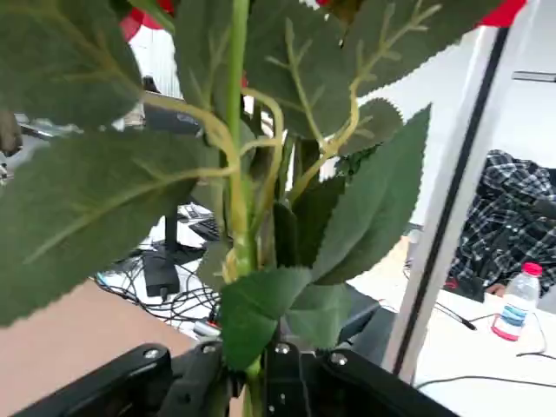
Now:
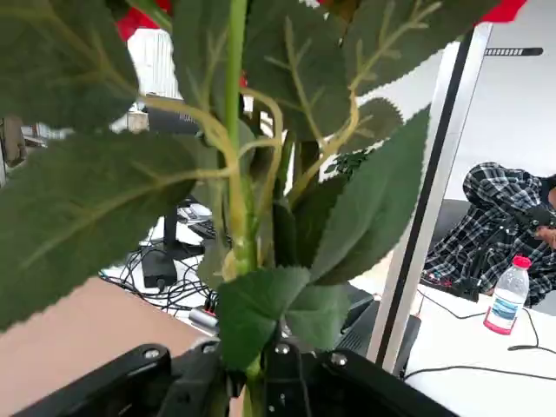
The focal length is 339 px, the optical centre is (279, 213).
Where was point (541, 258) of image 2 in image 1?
[545, 250]
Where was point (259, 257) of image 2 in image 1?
moved
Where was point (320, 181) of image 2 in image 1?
moved
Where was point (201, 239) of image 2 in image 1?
[202, 241]
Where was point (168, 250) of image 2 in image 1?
[170, 254]
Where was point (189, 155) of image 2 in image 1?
moved
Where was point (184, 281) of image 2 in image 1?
[187, 289]
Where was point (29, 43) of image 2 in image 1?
moved
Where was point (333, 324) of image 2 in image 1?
moved
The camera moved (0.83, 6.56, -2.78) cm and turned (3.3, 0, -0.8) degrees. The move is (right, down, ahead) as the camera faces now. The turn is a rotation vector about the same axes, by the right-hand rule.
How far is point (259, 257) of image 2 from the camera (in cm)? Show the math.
Match in image 1: it moved, so can't triangulate
Estimated depth ≈ 10.4 cm
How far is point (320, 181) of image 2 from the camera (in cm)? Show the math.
Match in image 1: it moved, so can't triangulate
Estimated depth ≈ 10.2 cm
